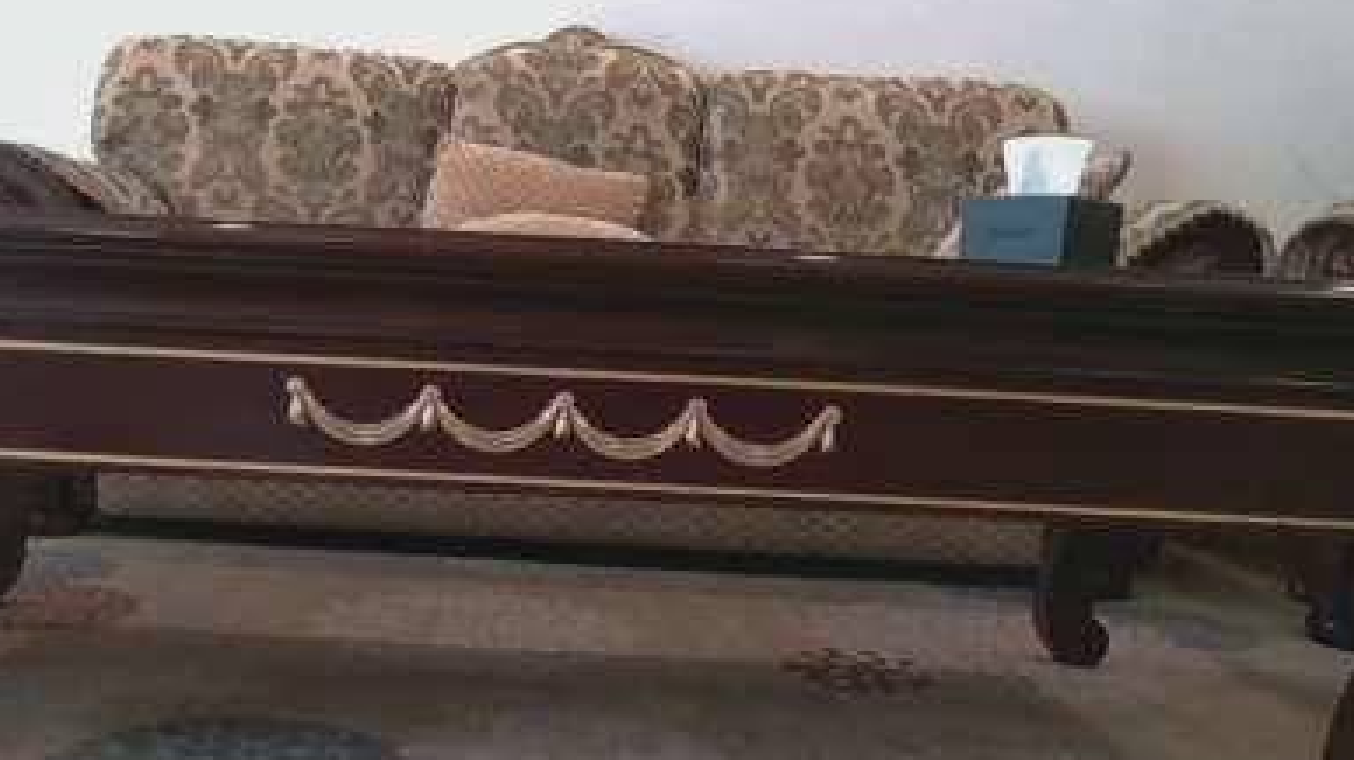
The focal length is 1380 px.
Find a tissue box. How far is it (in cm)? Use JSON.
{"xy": [1002, 229], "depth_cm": 143.5}
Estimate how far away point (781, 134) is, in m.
2.807
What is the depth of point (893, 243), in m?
2.756
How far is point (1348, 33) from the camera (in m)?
3.018
